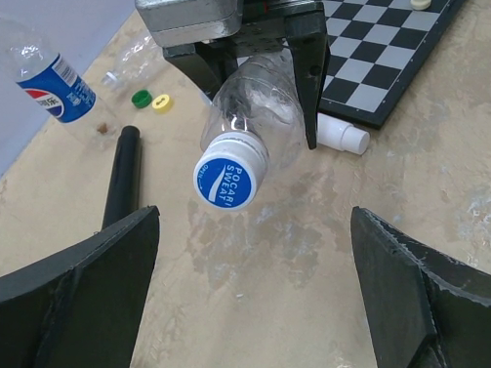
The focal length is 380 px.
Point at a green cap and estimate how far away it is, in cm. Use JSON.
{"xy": [142, 100], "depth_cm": 59.3}
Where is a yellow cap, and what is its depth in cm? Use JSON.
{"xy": [163, 103], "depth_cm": 55.7}
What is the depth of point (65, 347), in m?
0.081
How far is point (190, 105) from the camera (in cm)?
55.1
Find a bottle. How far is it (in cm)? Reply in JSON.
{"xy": [24, 53], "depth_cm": 43.3}
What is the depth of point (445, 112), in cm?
40.9
